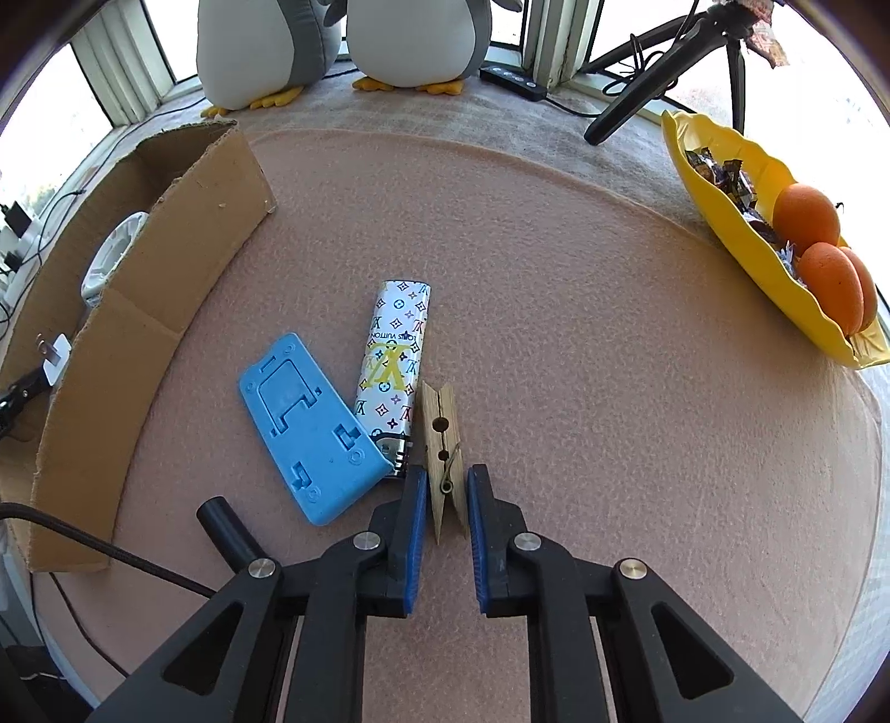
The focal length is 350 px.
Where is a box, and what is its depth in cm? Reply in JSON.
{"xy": [166, 267], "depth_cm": 11.1}
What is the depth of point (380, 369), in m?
0.13
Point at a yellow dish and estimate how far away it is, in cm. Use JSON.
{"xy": [717, 222], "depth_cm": 13.6}
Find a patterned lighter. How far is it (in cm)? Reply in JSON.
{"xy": [395, 366], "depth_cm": 13.0}
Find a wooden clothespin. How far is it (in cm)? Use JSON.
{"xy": [441, 439], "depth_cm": 12.4}
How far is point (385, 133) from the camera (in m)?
0.19
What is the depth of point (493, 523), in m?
0.08
